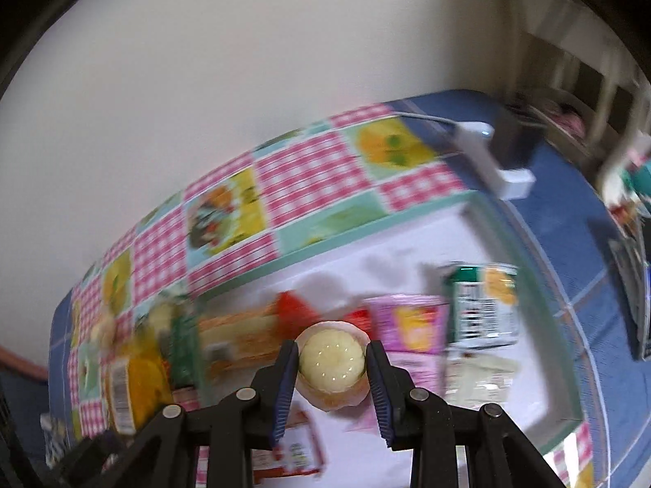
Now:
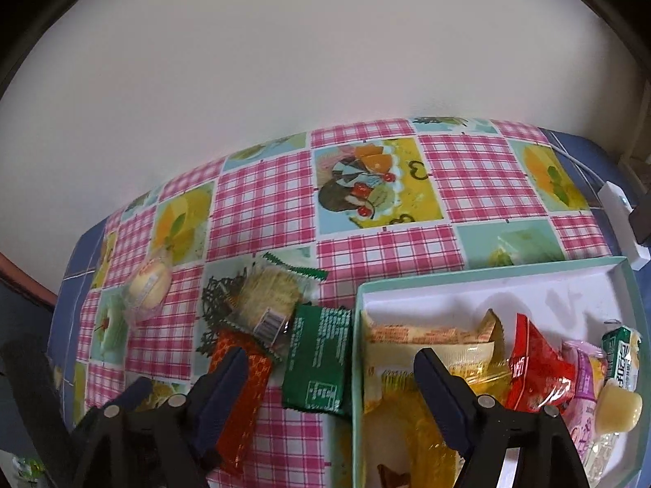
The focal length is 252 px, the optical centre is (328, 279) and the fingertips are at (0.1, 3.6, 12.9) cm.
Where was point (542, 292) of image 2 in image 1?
[358, 260]
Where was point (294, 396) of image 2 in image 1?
[175, 379]
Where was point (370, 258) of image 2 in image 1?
[217, 276]
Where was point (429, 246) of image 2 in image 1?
[255, 254]
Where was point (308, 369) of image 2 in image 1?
[178, 359]
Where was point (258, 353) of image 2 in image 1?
[161, 359]
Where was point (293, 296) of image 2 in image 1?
[169, 316]
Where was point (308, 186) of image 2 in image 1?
[182, 234]
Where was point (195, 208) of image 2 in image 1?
[123, 269]
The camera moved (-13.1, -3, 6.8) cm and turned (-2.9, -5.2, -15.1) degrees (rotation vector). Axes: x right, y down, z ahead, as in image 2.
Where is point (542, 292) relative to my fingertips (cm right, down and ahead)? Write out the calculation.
Same point in image 1: (358, 260)
Lens distortion: too large to triangulate
Depth by eye ≈ 15.7 cm
Right of the camera ≈ 18.1 cm
Down from the camera ≈ 1.1 cm
Offset = (right, down, depth) − fingertips = (18.1, 1.1, 15.7) − (0.1, 3.6, 12.9) = (18.0, -2.5, 2.8) cm
Between the fingers? no
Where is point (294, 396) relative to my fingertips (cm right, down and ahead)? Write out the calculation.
Same point in image 1: (175, 379)
Lens distortion: too large to triangulate
Depth by eye ≈ 15.2 cm
Right of the camera ≈ -2.2 cm
Down from the camera ≈ 7.6 cm
Offset = (right, down, depth) − fingertips = (-2.2, 7.6, 15.2) − (0.1, 3.6, 12.9) = (-2.3, 4.0, 2.3) cm
Between the fingers? no
